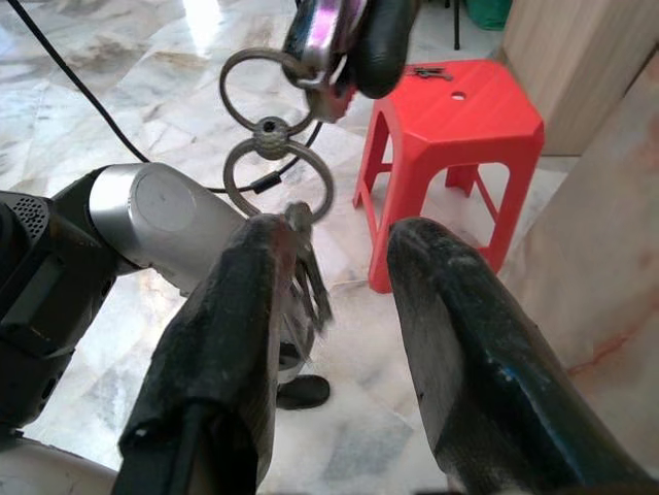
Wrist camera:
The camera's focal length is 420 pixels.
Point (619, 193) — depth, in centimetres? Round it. 27 centimetres from the camera.
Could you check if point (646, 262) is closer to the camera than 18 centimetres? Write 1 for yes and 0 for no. 0
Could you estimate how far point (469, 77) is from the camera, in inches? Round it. Point (469, 77) sits about 31 inches away.
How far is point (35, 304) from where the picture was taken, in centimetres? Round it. I'd estimate 23 centimetres.
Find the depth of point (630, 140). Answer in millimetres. I'd say 263 millimetres.
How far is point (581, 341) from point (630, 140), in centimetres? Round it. It's about 14 centimetres.
